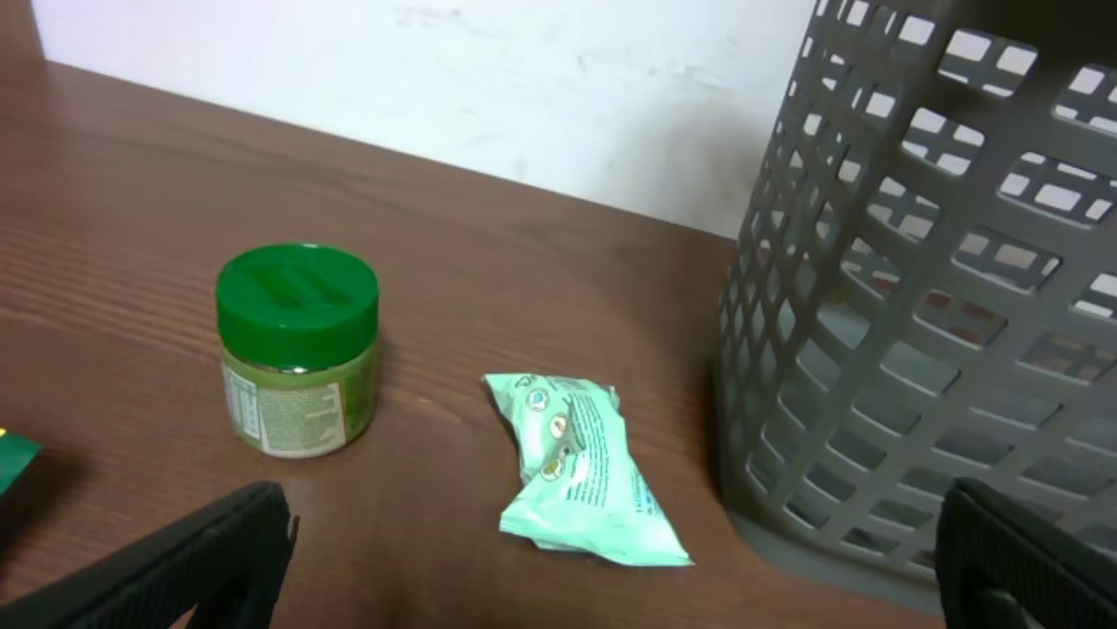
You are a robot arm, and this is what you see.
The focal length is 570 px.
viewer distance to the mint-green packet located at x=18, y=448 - 19.7 cm
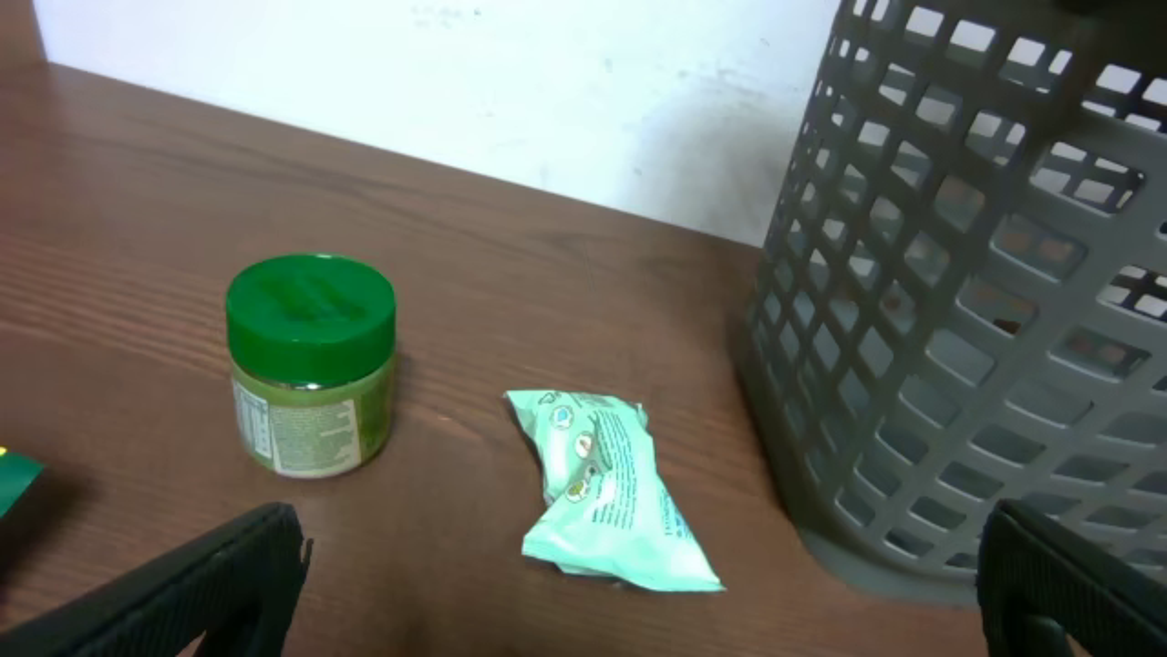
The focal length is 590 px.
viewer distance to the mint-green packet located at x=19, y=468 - 19.7 cm
